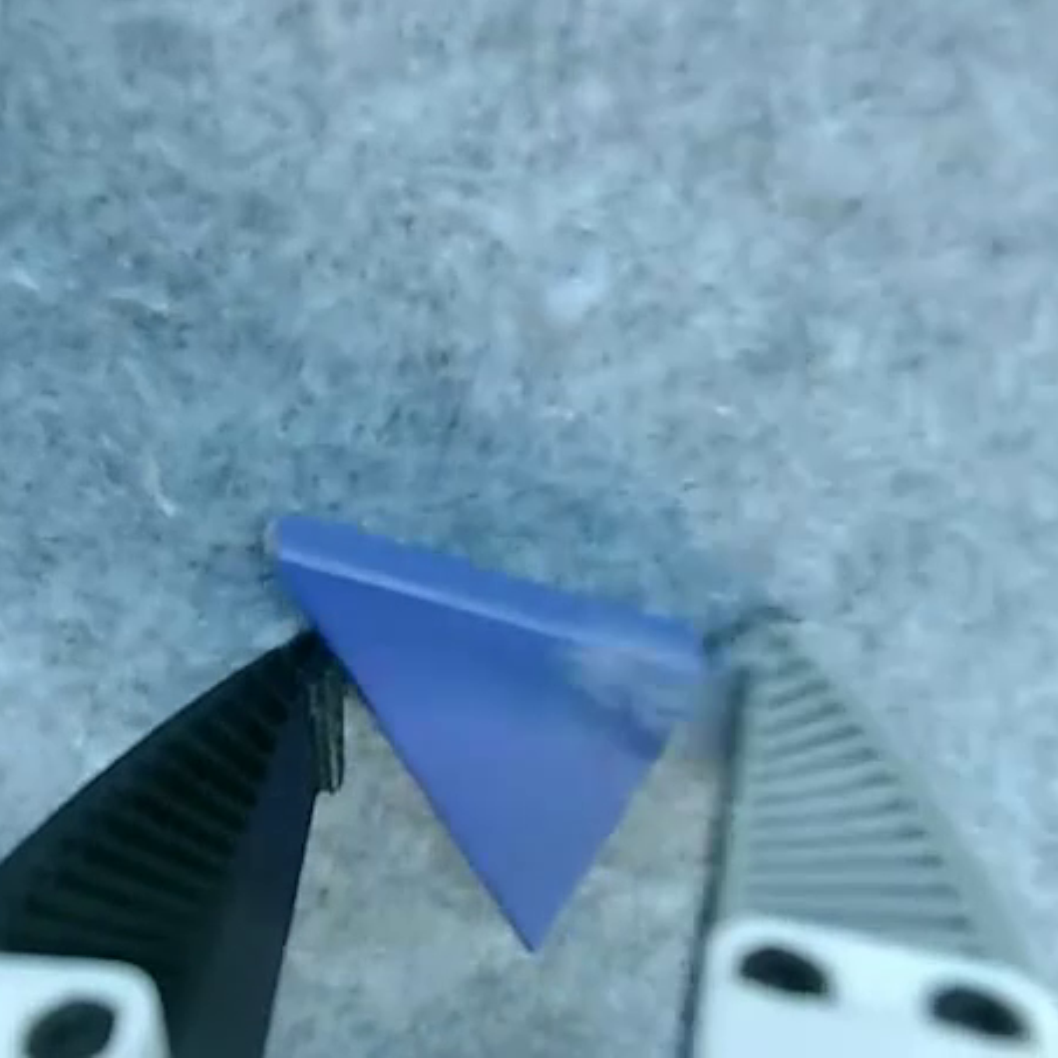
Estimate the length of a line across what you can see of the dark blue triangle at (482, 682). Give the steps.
Real size ≈ 2.8 cm
Endpoints: (391, 744), (604, 601)
Size in pixels = √((604 - 391)² + (744 - 601)²) = 257 px
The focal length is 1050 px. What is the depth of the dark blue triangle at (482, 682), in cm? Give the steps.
Depth = focal length · real size / size in pixels = 1050 · 2.8 / 257 = 11.4 cm
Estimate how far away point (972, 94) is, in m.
0.093
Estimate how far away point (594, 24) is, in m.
0.090
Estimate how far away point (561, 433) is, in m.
0.108
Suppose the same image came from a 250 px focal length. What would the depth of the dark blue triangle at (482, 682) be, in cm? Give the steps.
Depth = focal length · real size / size in pixels = 250 · 2.8 / 257 = 2.7 cm
